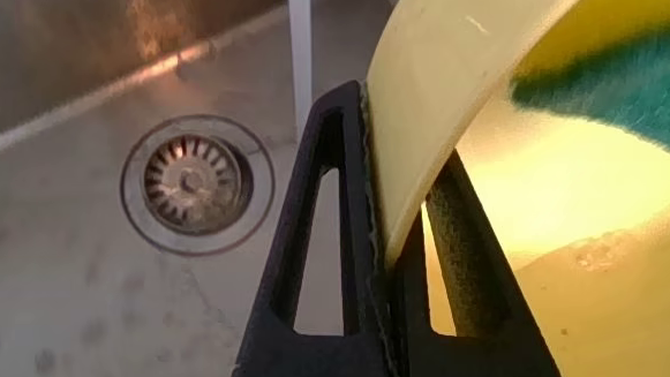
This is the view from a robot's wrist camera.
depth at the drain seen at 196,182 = 600 mm
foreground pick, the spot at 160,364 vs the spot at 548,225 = The spot at 548,225
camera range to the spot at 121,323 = 542 mm
